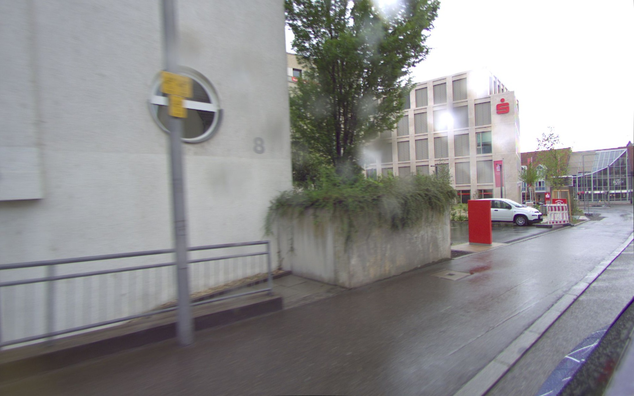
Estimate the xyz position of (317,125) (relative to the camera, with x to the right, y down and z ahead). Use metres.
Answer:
(0.10, -1.57, 7.79)

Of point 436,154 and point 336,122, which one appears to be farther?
point 436,154

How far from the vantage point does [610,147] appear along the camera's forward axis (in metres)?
79.0

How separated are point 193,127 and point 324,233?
3590 millimetres

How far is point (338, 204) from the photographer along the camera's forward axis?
5.29 metres

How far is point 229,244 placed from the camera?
5958 mm

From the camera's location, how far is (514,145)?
41891 mm

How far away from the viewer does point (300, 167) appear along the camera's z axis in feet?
32.9

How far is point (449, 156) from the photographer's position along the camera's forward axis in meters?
46.3

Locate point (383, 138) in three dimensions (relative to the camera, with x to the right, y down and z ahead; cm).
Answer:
(1123, -843, 5168)

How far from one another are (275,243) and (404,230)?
2.55 meters

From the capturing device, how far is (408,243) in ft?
21.1

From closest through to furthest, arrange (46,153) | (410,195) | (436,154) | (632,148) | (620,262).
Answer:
(46,153)
(410,195)
(620,262)
(436,154)
(632,148)

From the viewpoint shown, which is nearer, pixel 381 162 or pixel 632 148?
pixel 381 162

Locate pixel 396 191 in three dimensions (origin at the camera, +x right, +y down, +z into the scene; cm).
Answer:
(163, -6, 637)

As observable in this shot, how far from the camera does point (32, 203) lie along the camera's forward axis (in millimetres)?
4142

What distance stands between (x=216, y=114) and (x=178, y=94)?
2727 mm

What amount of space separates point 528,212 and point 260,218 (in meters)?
16.8

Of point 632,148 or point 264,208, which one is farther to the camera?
point 632,148

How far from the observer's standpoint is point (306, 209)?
5952mm

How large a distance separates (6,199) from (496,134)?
159ft

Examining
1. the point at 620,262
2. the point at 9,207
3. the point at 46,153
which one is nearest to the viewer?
the point at 9,207

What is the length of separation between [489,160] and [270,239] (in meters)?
44.8
